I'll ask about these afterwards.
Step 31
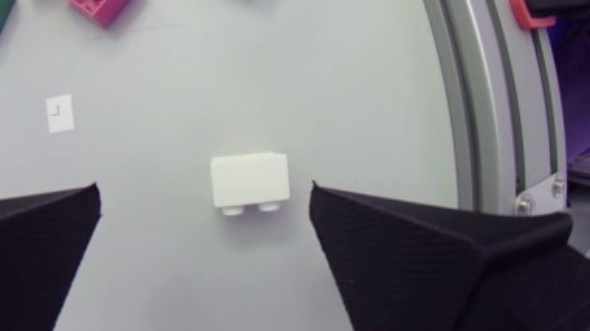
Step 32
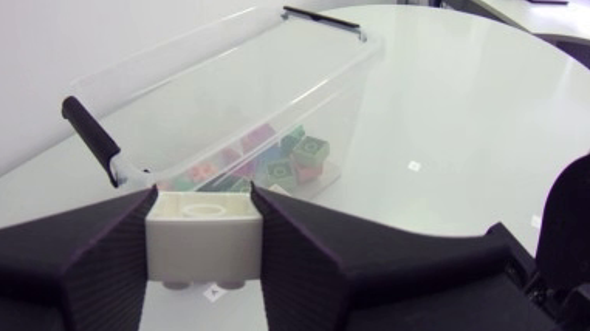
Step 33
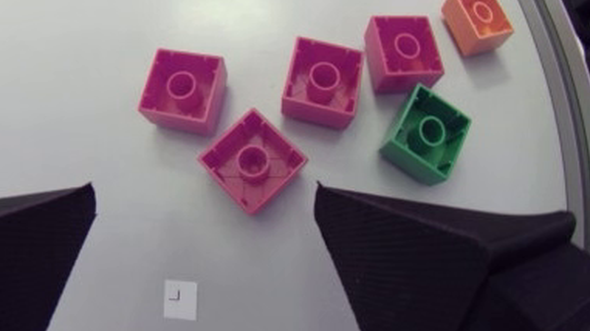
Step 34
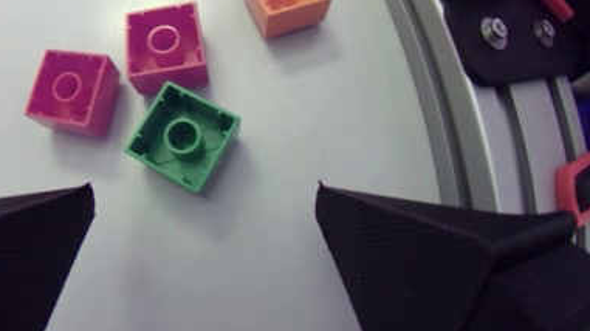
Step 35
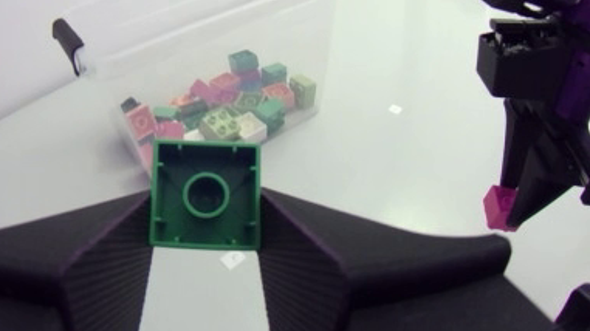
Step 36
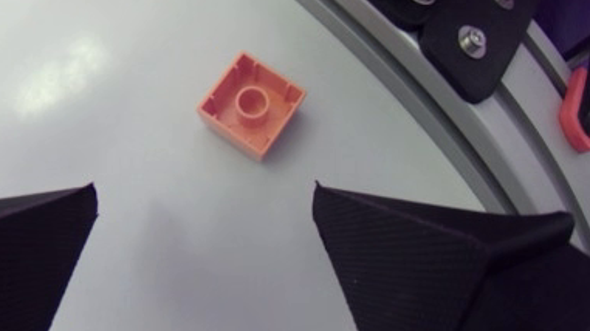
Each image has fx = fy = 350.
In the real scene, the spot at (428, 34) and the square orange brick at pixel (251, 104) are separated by 7.8cm, point to point.
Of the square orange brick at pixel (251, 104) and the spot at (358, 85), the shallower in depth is the square orange brick at pixel (251, 104).
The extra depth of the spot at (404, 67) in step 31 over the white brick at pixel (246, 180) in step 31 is 4.8cm.
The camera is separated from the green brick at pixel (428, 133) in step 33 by 15.6cm.
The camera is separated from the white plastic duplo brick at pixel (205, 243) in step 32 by 9.2cm.
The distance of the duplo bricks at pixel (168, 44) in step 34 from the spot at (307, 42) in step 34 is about 6.5cm.
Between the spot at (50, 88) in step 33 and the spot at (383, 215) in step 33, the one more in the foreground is the spot at (383, 215) in step 33.
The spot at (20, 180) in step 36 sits 13.5cm from the camera.
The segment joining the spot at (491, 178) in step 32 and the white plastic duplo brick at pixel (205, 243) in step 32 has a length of 45.5cm.
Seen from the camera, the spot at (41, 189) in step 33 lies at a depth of 14.8cm.
